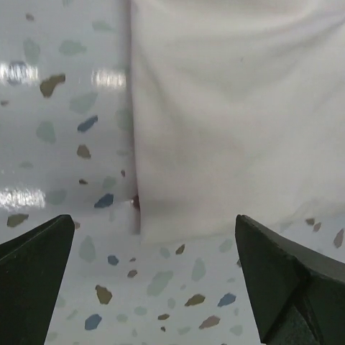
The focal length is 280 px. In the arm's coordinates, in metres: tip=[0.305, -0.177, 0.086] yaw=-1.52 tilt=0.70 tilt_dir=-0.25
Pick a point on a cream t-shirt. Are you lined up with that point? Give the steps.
Cream t-shirt: pixel (249, 107)
Where the gripper would land if lowered vertically: (134, 191)
Gap right in the image ≈ 0.093 m
Gap up in the image ≈ 0.064 m
Image right, in the arm's axes = (cos(yaw), sin(yaw)) = (cos(-1.52), sin(-1.52)) = (0.051, -0.999)
Image up, in the arm's axes = (-sin(yaw), cos(yaw)) = (0.999, 0.051)
Move = gap right · image right + gap up · image up = 0.093 · (0.051, -0.999) + 0.064 · (0.999, 0.051) = (0.069, -0.090) m
New position = tip + move = (0.305, -0.177) + (0.069, -0.090) = (0.374, -0.267) m
Length of the move = √(0.069² + (-0.090)²) = 0.113 m
Lined up (within 0.02 m)? 0.113 ≥ 0.02, so no
